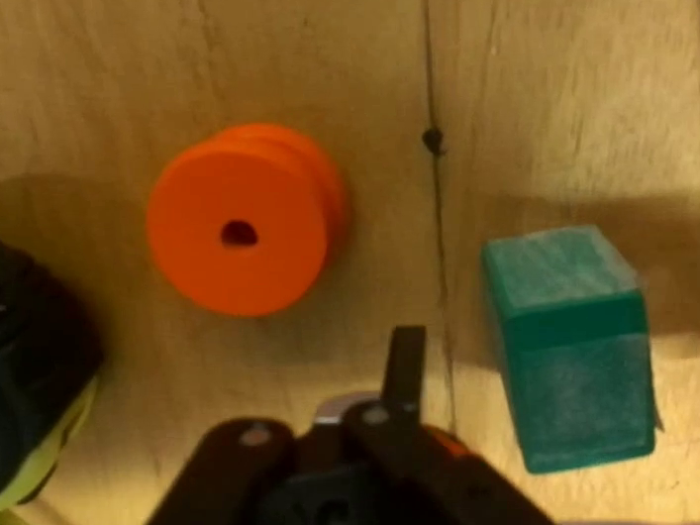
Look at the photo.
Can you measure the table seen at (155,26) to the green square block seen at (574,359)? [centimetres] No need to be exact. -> 11
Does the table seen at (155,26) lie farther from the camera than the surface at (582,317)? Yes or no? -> yes
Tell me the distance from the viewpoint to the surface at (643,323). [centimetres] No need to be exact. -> 13
